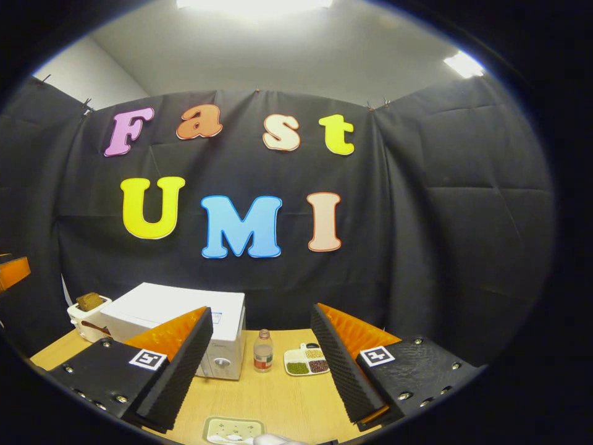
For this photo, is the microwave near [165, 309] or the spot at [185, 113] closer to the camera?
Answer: the microwave near [165, 309]
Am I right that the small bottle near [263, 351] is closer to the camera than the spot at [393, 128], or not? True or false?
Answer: true
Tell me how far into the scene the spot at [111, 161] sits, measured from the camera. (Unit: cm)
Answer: 59.2 centimeters
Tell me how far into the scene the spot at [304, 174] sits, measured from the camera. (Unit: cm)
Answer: 87.5 centimeters
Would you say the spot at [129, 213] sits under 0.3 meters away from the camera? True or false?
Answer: false
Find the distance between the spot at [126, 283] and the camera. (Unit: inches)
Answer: 25.3 inches
